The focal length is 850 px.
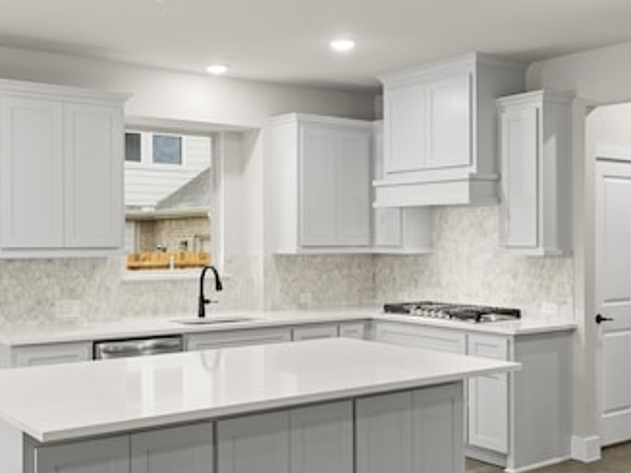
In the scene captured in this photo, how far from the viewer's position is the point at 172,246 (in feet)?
20.3

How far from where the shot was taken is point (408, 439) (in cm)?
344

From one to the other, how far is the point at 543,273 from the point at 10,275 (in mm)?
3462

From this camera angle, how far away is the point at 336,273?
684cm

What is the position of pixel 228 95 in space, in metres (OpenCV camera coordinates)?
(-0.64, -1.02, 6.21)

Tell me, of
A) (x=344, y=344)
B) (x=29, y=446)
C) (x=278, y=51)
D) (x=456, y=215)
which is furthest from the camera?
(x=456, y=215)

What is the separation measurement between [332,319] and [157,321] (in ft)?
4.07

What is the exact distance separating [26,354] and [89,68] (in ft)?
6.45

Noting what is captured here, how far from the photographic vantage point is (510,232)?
5.59m

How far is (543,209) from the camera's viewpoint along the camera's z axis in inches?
212

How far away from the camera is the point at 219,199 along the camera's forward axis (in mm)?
6426

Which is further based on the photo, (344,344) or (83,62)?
(83,62)

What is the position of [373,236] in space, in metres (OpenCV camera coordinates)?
(0.44, 0.00, 6.60)

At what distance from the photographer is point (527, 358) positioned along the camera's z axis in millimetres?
5247

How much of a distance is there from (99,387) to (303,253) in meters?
3.47

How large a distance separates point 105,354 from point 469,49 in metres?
2.95

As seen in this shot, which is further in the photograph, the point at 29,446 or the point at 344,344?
the point at 344,344

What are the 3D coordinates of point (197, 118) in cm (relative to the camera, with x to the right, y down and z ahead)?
(-84, -83, 603)

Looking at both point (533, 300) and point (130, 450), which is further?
point (533, 300)

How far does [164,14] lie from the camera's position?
4.51 metres

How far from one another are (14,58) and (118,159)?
2.86 ft

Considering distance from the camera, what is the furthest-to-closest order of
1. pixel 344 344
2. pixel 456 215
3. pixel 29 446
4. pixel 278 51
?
pixel 456 215, pixel 278 51, pixel 344 344, pixel 29 446

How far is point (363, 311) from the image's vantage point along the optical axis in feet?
20.8
